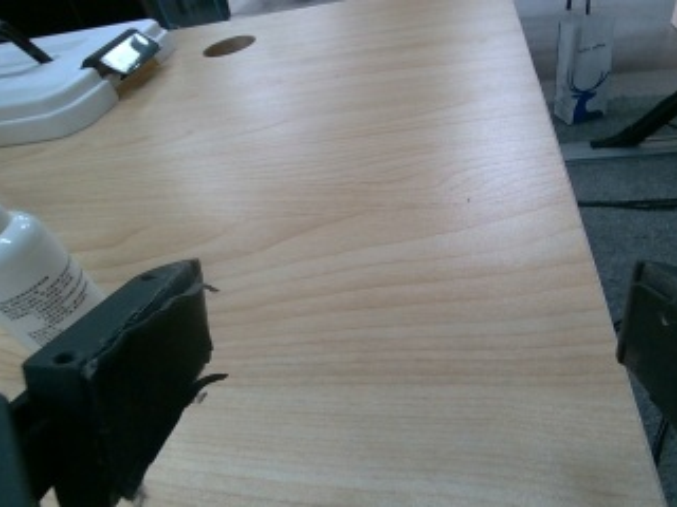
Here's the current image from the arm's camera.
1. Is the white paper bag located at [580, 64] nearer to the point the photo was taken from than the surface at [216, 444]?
no
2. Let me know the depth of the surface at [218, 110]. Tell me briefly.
Close to 0.319 m.
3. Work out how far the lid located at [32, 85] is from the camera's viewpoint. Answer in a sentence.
Its depth is about 0.355 m.
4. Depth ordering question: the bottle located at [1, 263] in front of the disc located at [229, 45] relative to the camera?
yes
